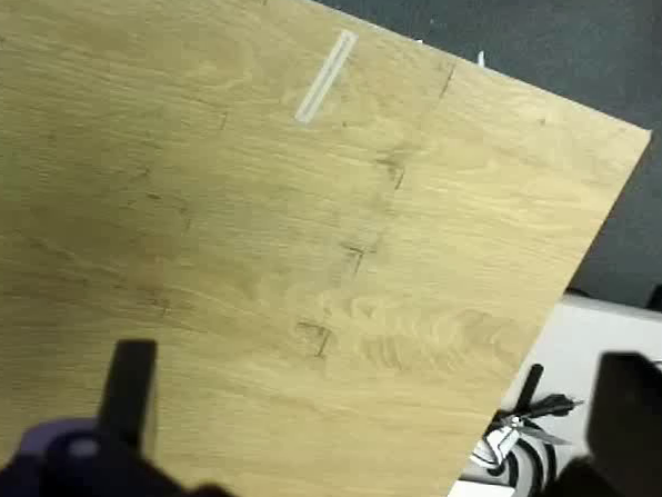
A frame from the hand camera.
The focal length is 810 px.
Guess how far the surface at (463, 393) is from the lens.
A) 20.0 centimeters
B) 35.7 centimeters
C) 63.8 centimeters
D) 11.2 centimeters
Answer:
C
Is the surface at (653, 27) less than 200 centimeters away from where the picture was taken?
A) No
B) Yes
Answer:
B
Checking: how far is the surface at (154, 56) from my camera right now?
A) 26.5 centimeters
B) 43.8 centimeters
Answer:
B
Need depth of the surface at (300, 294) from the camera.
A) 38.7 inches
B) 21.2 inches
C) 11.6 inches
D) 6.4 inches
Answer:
B
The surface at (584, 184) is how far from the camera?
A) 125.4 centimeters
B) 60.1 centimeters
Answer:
B
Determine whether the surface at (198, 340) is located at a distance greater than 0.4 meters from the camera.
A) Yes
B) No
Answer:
A
